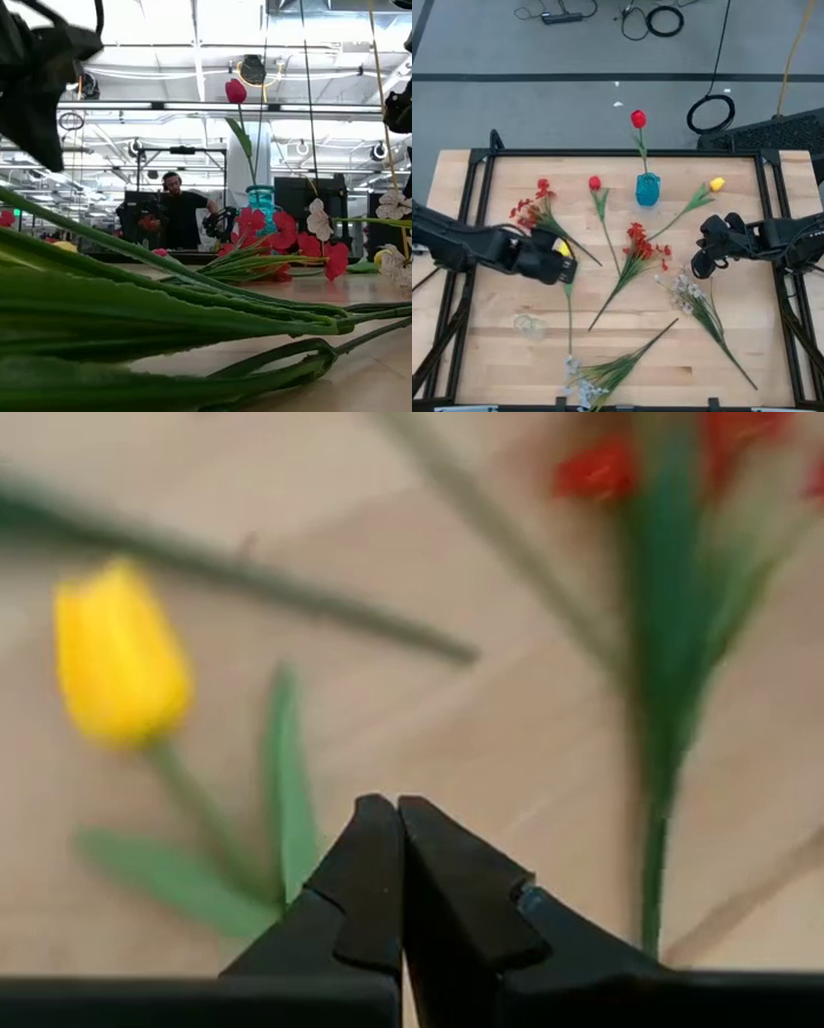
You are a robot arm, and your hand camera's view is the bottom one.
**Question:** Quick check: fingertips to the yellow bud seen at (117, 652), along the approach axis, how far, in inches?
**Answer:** 2.8

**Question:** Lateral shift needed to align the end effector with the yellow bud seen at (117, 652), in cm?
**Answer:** left: 6.3

